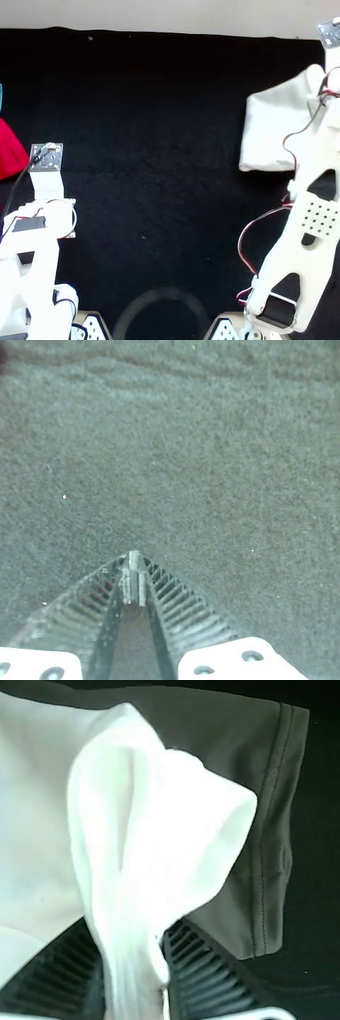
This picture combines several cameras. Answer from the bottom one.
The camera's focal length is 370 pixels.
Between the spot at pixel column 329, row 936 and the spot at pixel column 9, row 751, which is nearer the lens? spot at pixel column 9, row 751
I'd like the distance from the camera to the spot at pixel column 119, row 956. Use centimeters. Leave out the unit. 10.8
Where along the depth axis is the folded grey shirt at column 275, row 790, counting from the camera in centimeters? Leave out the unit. 25.0
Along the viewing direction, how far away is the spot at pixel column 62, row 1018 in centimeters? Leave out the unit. 8.1
